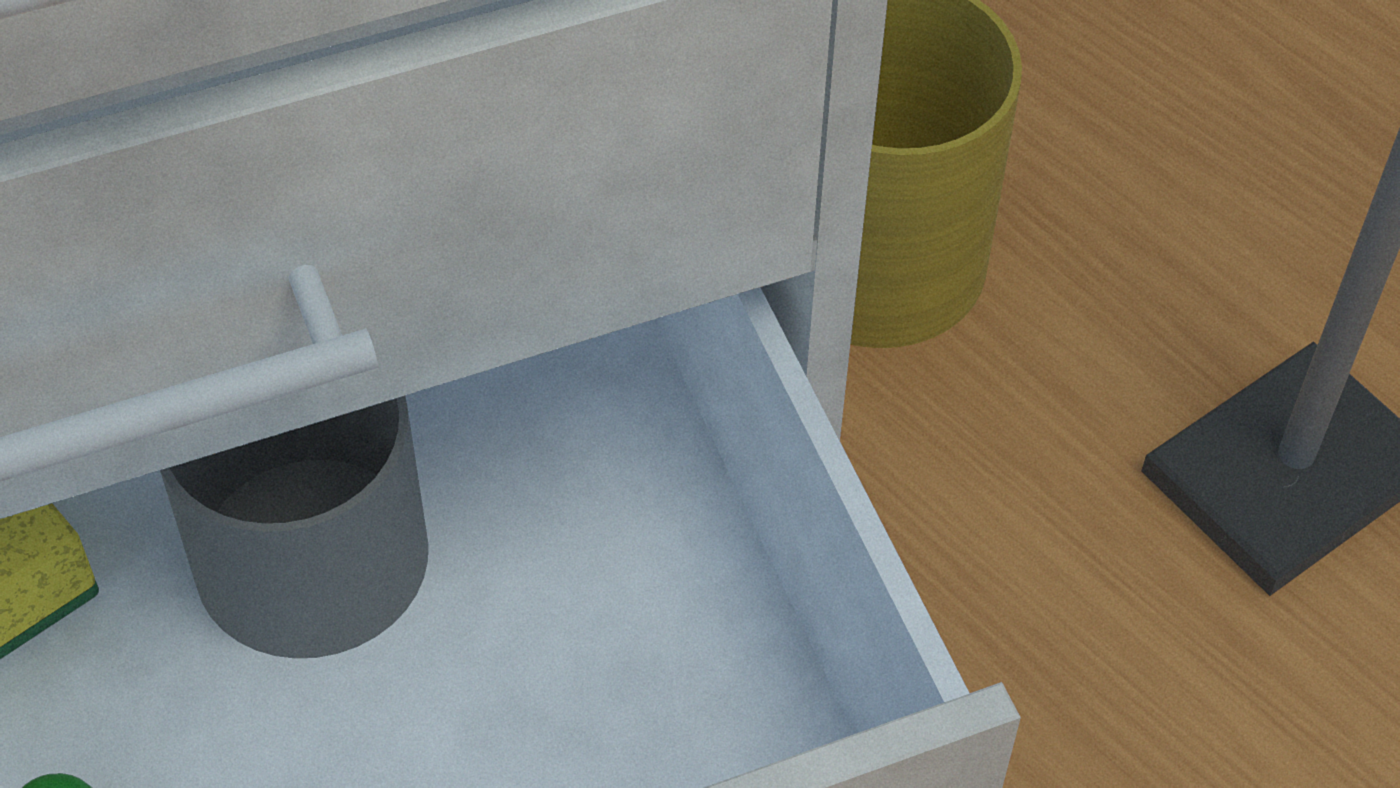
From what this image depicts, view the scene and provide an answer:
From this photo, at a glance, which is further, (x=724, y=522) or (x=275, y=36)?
(x=724, y=522)

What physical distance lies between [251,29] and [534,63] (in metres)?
0.078

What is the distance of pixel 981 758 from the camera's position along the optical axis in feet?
2.205

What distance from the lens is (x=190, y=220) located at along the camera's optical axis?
603 millimetres

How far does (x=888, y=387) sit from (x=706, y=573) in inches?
4.68

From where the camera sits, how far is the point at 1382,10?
3.375 ft

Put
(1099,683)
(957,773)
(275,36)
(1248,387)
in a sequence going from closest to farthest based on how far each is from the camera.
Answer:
(275,36), (957,773), (1099,683), (1248,387)

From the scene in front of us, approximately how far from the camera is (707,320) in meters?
0.825

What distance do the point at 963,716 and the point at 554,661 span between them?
0.201 m

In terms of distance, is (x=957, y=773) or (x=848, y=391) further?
(x=848, y=391)

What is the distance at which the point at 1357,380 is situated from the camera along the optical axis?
2.945 ft

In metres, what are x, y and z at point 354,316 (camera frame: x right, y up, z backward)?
(-0.096, 0.022, -0.659)

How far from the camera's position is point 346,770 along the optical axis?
79.3cm

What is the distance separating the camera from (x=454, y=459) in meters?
0.865

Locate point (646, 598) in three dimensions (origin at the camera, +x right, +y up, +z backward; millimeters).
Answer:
(-19, -72, -833)

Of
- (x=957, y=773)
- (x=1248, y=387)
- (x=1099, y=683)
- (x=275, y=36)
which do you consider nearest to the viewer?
(x=275, y=36)

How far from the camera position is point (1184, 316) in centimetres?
93.1

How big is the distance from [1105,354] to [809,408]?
0.690 feet

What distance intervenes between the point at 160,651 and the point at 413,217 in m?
0.253

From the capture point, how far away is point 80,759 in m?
0.794

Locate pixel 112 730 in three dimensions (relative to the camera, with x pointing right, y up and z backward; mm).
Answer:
(-198, -113, -800)

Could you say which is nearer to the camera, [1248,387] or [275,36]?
[275,36]

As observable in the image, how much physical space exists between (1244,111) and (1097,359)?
14.9 cm
